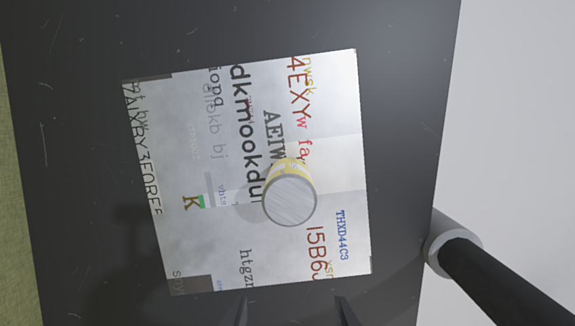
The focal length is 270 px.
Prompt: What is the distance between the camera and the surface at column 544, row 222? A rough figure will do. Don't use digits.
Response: Forty-seven inches.

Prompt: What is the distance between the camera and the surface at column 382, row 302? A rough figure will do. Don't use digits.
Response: Nineteen inches.

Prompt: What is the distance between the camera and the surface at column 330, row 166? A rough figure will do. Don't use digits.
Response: Seventeen inches.

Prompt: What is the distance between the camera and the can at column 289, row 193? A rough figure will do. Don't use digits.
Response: Twelve inches.

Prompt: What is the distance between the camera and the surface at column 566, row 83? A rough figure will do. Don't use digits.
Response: Forty-three inches.

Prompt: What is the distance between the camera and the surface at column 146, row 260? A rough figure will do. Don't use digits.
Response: Eighteen inches.

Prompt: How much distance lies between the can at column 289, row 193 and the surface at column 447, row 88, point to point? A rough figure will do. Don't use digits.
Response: Twelve inches.

